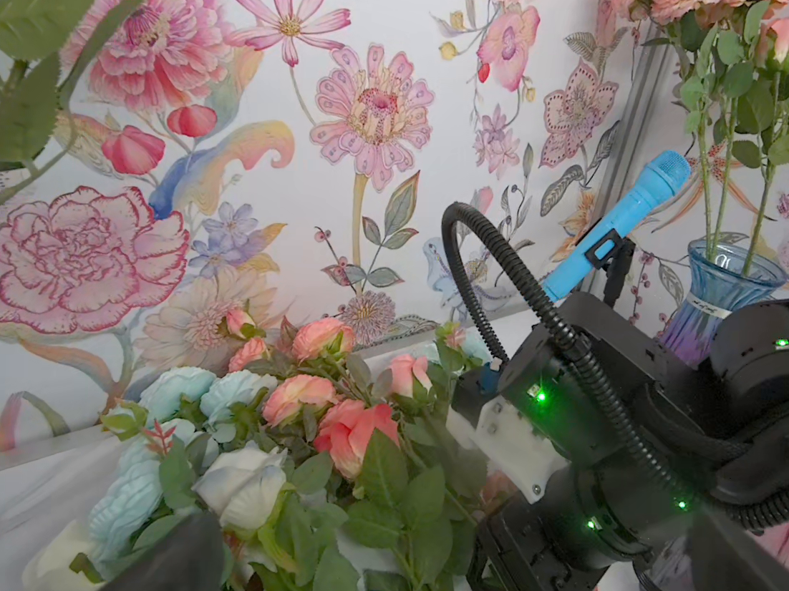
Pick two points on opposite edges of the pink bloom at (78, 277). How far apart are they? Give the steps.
Actual size ≈ 12.3 cm
Edges: (74, 191), (82, 330)
Apparent size = √((82 − 74)² + (330 − 191)²) = 139 px
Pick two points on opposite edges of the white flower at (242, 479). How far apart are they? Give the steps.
Actual size ≈ 5.1 cm
Edges: (218, 458), (273, 505)
Apparent size = √((273 − 218)² + (505 − 458)²) = 72 px
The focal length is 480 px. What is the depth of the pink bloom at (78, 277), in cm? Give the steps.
Depth = focal length × actual size / apparent size = 480 × 12.3 / 139 = 42.5 cm
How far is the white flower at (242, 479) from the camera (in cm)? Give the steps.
Depth = focal length × actual size / apparent size = 480 × 5.1 / 72 = 34.0 cm
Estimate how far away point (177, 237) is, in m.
0.457
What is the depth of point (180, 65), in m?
0.403
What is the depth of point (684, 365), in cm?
24.4
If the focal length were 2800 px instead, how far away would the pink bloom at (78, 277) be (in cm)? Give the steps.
Depth = focal length × actual size / apparent size = 2800 × 12.3 / 139 = 247.8 cm
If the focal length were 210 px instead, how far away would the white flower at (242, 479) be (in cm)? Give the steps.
Depth = focal length × actual size / apparent size = 210 × 5.1 / 72 = 14.9 cm
